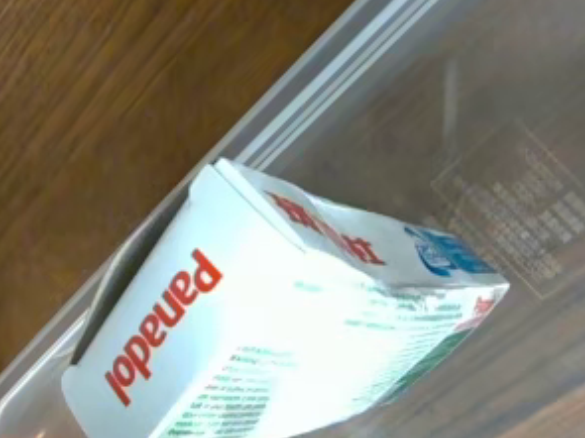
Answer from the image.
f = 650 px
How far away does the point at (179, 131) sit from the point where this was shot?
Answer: Roughly 0.218 m
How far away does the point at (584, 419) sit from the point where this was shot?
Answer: Roughly 0.216 m
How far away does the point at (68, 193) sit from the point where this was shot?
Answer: Roughly 0.228 m
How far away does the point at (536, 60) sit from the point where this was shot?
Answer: Roughly 0.199 m
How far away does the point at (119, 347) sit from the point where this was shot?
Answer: Roughly 0.104 m
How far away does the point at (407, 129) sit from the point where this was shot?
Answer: Roughly 0.208 m
